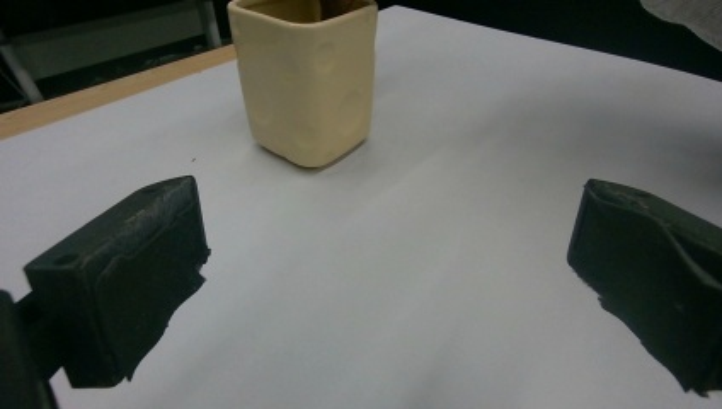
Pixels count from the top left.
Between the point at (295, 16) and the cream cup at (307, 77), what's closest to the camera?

cream cup at (307, 77)

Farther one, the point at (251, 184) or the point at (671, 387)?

point at (251, 184)

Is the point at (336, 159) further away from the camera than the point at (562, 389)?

yep

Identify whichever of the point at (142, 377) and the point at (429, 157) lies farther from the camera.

point at (429, 157)

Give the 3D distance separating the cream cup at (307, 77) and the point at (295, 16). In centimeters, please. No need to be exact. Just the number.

9

